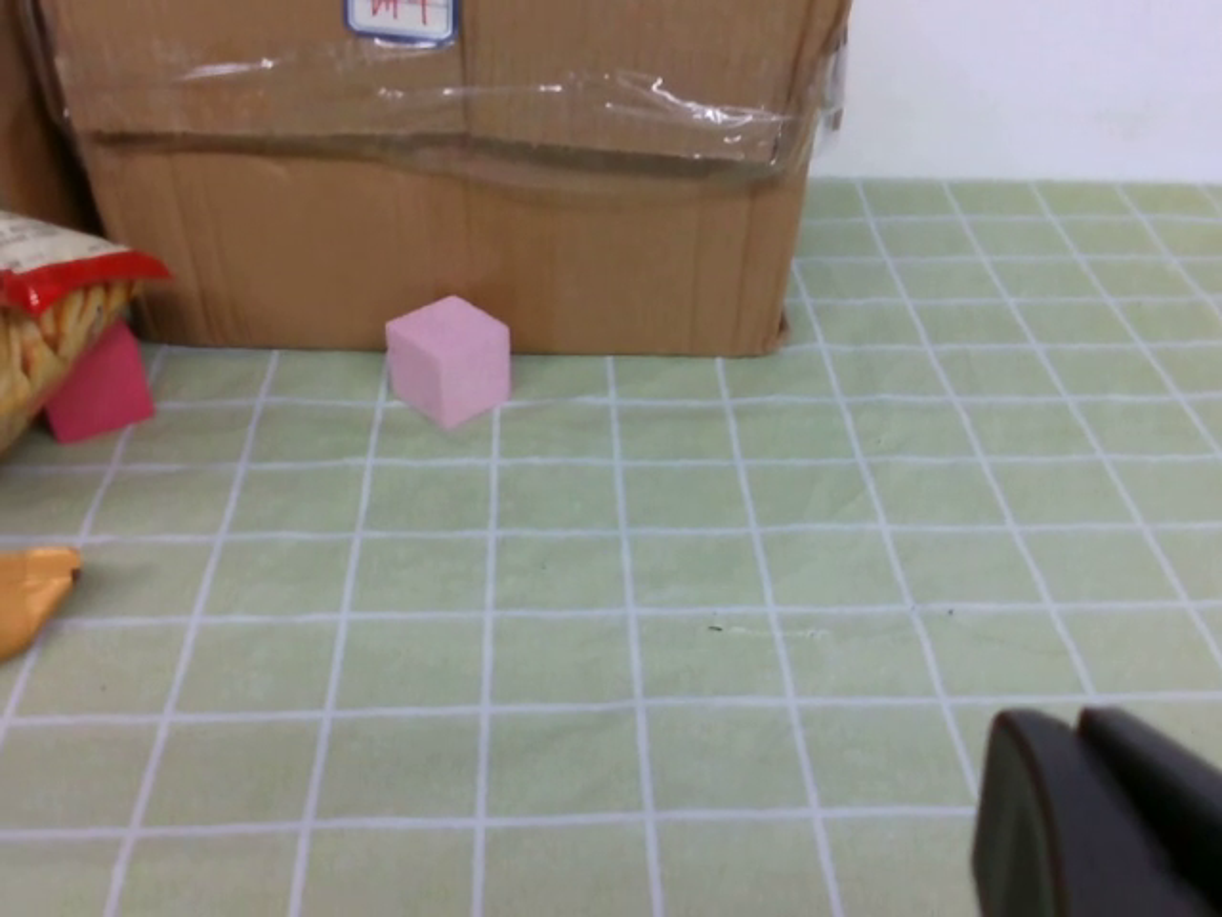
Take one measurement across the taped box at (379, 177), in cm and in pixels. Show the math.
Physical size ~ 27.7 cm
Edge pixels: (90, 177), (804, 177)
Apparent size = 804 - 90 = 714 px
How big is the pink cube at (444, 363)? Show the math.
Physical size ~ 5.4 cm
Edge pixels: (392, 387), (509, 335)
Apparent size = sqrt((509 - 392)**2 + (387 - 335)**2) = 128 px
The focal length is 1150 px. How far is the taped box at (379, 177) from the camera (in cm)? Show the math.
Distance from the camera = focal length * physical size / apparent size = 1150 * 27.7 / 714 = 44.6 cm
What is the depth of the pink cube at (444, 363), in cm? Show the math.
Distance from the camera = focal length * physical size / apparent size = 1150 * 5.4 / 128 = 48.5 cm
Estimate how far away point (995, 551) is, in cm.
43.0
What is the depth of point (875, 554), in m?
0.426
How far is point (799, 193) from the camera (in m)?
0.464
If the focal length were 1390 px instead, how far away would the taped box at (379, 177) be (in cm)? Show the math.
Distance from the camera = focal length * physical size / apparent size = 1390 * 27.7 / 714 = 53.9 cm
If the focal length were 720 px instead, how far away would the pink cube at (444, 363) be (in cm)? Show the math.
Distance from the camera = focal length * physical size / apparent size = 720 * 5.4 / 128 = 30.4 cm
